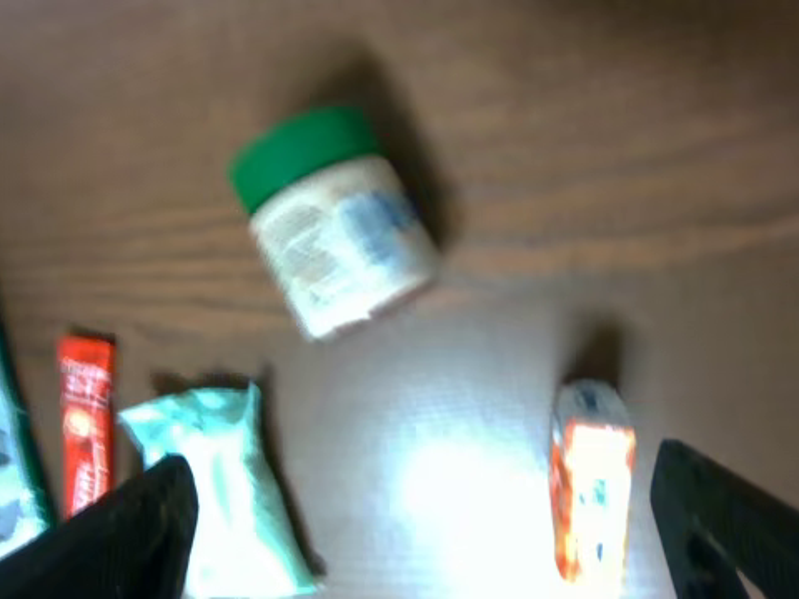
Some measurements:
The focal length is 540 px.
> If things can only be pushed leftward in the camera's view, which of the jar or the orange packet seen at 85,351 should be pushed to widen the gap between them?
the orange packet
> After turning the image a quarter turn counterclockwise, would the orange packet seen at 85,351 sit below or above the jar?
below
